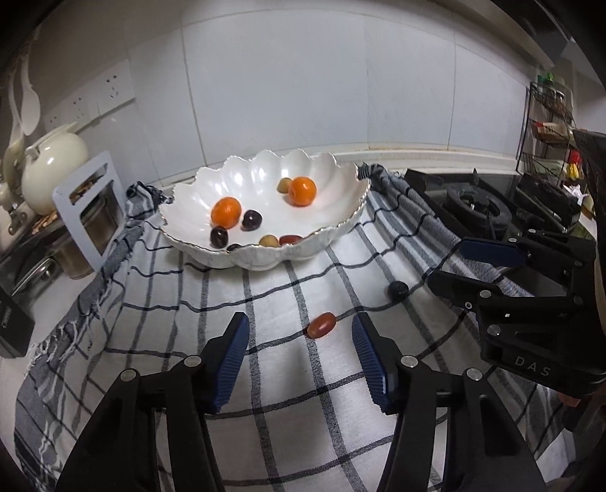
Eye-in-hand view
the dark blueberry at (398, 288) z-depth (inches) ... 9
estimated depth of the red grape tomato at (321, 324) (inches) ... 8
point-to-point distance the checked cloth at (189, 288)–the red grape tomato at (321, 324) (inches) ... 6
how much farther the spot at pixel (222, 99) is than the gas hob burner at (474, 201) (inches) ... 2
